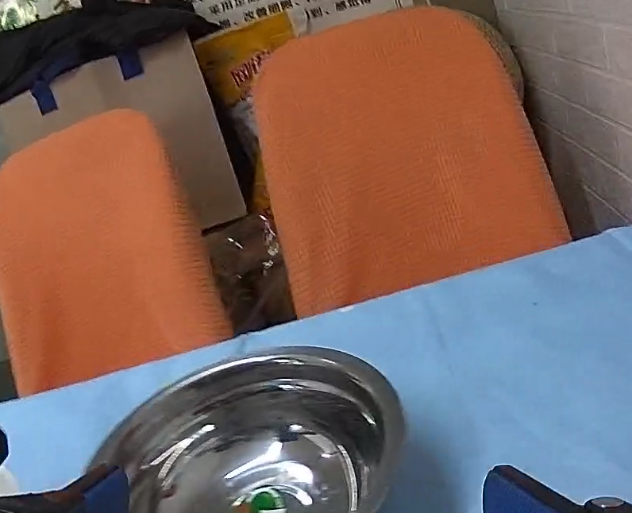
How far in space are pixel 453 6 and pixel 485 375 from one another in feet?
3.46

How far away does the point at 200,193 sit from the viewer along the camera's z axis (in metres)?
1.08

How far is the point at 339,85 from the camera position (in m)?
0.78

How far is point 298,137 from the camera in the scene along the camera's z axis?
30.83 inches

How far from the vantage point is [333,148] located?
782 millimetres

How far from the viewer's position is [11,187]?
2.675ft

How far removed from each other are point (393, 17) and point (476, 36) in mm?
116

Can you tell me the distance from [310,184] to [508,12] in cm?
61.4

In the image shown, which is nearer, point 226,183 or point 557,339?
point 557,339

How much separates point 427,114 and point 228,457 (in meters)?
0.61

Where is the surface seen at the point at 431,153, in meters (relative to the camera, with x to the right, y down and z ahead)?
(0.153, -0.139, 0.774)

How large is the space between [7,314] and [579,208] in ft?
3.26

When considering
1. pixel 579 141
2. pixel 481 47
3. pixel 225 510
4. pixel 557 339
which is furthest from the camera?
pixel 579 141

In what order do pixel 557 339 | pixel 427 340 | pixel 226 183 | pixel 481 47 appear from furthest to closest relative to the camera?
pixel 226 183 > pixel 481 47 > pixel 427 340 > pixel 557 339

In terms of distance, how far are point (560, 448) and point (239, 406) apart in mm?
143

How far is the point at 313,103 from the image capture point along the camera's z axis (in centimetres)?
78.0

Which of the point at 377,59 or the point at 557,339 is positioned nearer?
the point at 557,339

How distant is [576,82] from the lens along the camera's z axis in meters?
0.85

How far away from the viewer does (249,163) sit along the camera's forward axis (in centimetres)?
113.4

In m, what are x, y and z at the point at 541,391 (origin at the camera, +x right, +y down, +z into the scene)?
(0.106, 0.061, 0.257)

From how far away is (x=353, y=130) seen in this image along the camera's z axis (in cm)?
77.9

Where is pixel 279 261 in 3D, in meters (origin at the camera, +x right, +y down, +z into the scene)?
(-0.063, 0.009, 1.045)

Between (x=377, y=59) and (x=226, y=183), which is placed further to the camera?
(x=226, y=183)
